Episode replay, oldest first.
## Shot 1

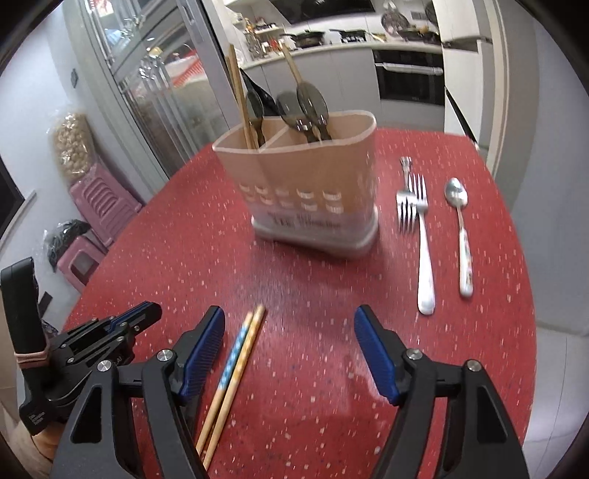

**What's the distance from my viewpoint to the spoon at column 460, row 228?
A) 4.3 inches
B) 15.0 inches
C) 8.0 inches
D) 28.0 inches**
C)

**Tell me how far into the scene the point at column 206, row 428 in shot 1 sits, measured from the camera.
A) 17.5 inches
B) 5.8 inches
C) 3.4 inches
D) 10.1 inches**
B)

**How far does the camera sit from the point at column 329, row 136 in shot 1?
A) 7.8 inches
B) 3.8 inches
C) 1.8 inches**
A)

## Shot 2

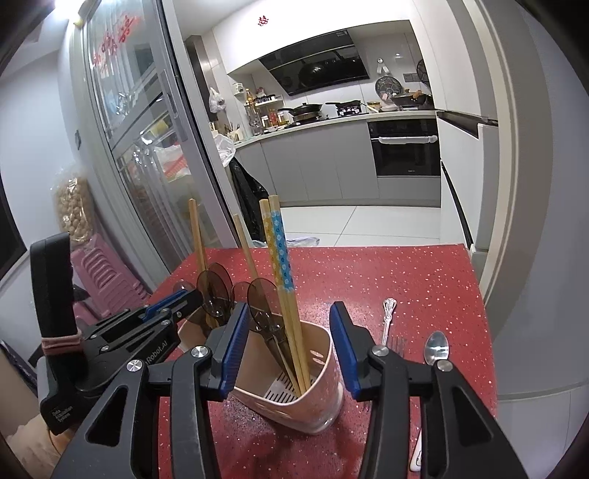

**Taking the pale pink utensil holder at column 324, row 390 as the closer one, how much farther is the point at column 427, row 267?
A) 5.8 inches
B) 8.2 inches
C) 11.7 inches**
B)

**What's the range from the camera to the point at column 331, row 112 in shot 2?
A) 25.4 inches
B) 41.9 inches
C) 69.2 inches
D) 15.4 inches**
C)

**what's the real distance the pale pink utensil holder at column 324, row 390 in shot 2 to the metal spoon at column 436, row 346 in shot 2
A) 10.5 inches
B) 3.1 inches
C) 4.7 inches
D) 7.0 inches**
D)

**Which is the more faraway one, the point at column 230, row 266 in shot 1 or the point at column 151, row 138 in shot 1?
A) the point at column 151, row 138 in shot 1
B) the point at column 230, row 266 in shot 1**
A)

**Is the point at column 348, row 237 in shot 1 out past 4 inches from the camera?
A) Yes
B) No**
A)

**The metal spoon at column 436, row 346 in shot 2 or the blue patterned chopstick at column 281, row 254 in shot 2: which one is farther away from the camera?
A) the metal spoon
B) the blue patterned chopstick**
A)

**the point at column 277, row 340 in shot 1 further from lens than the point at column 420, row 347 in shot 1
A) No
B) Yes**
B)

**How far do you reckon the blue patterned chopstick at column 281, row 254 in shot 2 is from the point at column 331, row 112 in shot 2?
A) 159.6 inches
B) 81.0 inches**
B)

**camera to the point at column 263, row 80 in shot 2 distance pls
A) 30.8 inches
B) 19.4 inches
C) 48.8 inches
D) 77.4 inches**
D)

